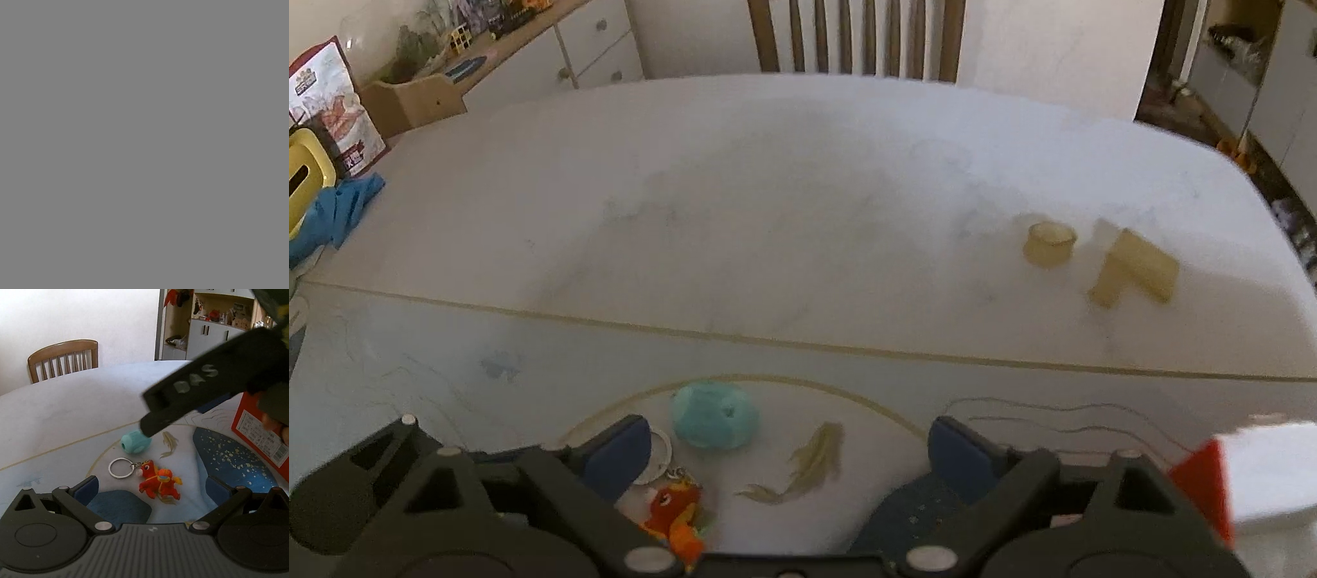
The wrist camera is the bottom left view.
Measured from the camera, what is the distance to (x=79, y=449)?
20.8 centimetres

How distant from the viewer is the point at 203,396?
0.088m

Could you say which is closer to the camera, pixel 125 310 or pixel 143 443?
pixel 143 443

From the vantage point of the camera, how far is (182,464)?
197mm

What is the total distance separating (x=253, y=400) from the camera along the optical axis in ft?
0.657

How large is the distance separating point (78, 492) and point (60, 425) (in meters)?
0.185

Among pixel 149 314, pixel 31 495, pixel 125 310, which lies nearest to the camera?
pixel 31 495

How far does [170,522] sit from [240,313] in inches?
103.76

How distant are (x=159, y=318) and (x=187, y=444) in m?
3.112

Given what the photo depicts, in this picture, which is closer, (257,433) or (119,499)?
(119,499)

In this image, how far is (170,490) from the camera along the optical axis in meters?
0.157

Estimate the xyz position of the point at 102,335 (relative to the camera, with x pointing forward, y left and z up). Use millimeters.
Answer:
(982, 296, 674)

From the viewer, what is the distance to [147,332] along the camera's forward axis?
1.134 m

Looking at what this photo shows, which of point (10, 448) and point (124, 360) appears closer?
point (10, 448)

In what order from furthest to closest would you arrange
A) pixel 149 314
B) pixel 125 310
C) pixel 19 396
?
pixel 149 314
pixel 125 310
pixel 19 396

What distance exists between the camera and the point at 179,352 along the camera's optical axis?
256.6 cm

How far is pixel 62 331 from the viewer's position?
0.813 meters

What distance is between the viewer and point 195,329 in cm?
208.5

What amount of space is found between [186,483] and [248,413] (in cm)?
14.5

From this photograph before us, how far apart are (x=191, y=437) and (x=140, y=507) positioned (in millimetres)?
129

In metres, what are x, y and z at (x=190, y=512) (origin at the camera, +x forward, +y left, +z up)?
(0.148, -0.046, -0.079)

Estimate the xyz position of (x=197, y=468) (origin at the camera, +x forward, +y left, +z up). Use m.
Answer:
(0.193, -0.064, -0.042)

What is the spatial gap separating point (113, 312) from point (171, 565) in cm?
125.3
